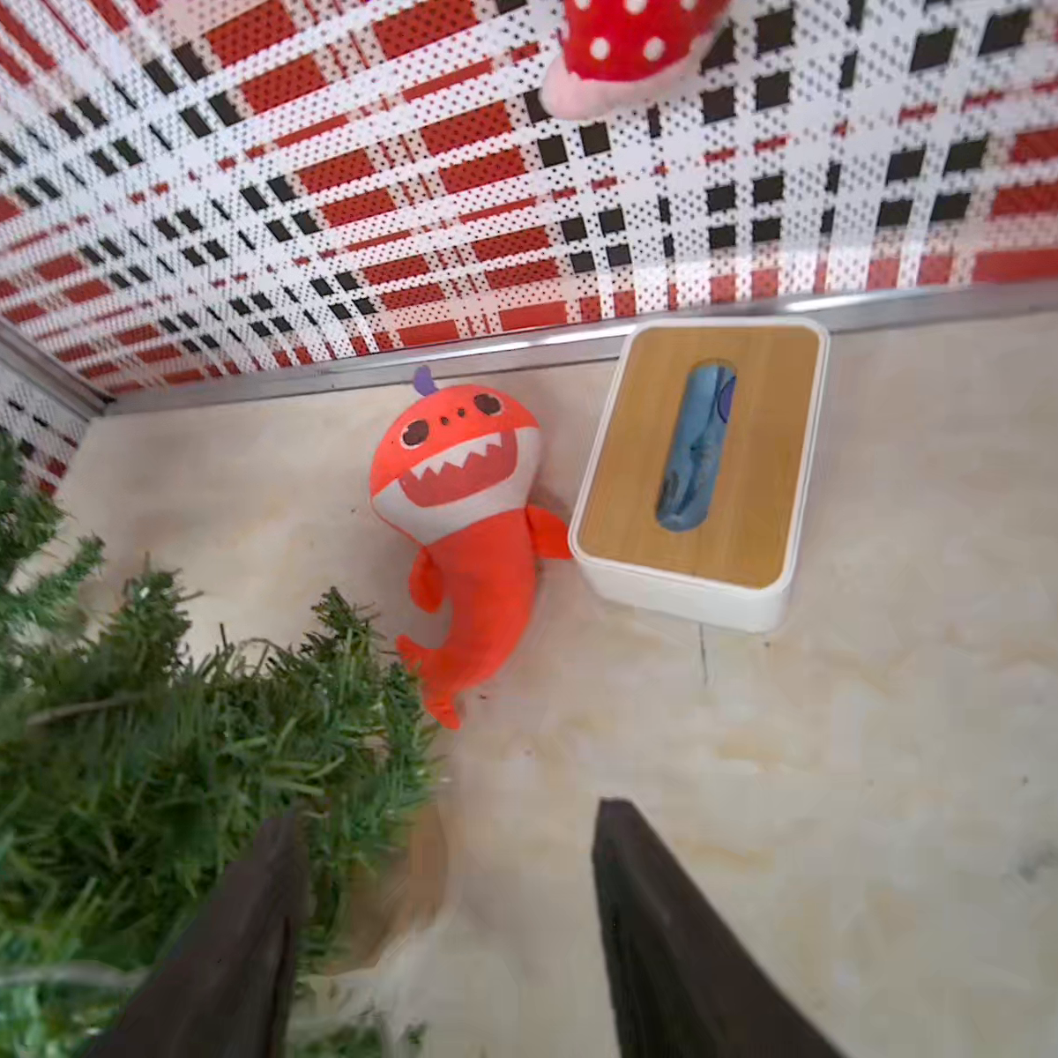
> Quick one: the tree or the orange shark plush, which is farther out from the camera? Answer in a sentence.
Between the tree and the orange shark plush, the one that lies farther from the camera is the orange shark plush.
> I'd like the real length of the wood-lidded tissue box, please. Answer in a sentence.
The longest measurement of the wood-lidded tissue box is around 18.5 cm.
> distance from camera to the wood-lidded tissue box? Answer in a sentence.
From the viewpoint of this photo, the wood-lidded tissue box is 35.5 cm away.
